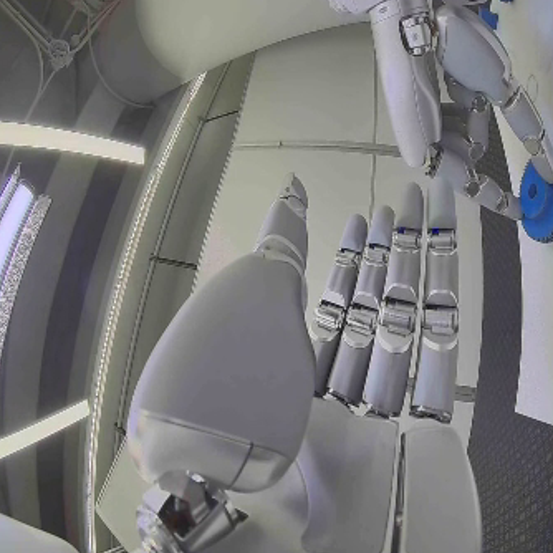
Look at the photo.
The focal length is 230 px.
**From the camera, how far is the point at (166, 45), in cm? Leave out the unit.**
115.0

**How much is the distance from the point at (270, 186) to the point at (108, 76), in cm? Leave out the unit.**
170.0

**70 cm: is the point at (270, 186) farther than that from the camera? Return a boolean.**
True

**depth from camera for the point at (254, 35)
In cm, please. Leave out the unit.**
113.4

